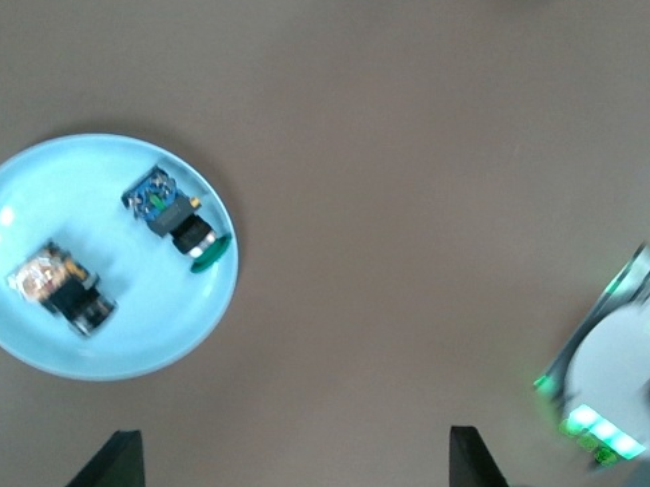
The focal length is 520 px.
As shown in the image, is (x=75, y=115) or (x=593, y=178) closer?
(x=75, y=115)

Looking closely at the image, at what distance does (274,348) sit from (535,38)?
1.160ft

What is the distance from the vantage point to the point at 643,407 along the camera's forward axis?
1.643 feet

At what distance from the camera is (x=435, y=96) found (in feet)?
1.421

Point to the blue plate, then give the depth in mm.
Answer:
(7, 197), 352 mm

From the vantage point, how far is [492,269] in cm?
50.6

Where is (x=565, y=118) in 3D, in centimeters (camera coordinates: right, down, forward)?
(22.5, -11.7, 48.0)

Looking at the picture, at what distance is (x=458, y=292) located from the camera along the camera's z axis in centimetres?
50.1

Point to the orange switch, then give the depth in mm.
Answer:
(63,289), 358 mm

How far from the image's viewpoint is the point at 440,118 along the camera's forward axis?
441mm

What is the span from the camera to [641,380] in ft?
1.674

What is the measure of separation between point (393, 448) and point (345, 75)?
0.373 meters

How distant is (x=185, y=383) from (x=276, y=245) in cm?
14.1

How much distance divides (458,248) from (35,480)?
1.356ft

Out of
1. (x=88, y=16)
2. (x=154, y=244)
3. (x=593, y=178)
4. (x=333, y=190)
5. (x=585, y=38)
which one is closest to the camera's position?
(x=88, y=16)

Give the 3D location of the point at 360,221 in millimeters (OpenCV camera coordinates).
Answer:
(31, -19, 446)

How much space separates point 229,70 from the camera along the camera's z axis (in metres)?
0.376

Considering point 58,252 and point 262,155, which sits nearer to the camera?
point 58,252

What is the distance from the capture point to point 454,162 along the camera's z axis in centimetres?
45.7
